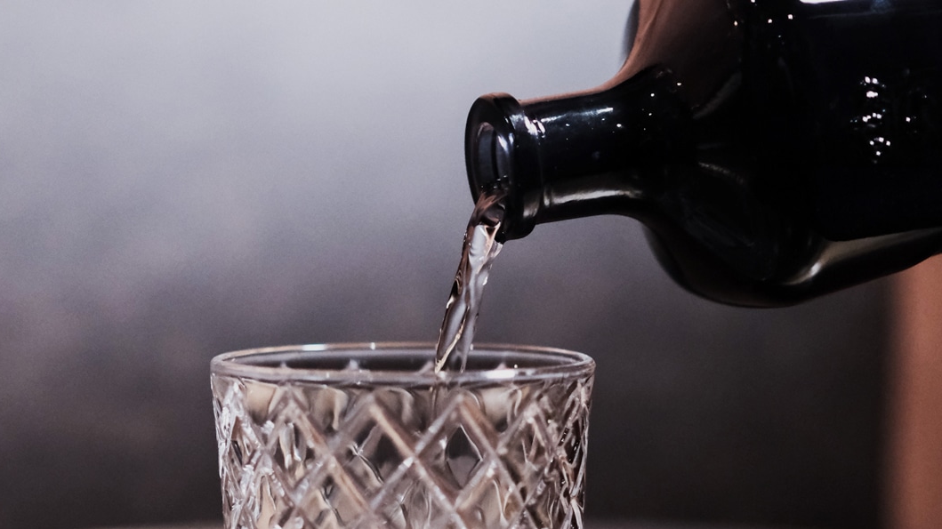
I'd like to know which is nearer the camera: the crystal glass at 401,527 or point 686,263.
crystal glass at 401,527
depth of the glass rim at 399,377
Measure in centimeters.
45.6
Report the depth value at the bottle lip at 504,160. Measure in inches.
19.1
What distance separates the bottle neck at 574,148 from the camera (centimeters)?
49.3
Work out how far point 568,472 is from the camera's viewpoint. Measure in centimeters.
48.1
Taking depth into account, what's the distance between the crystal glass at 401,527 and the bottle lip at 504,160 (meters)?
0.088
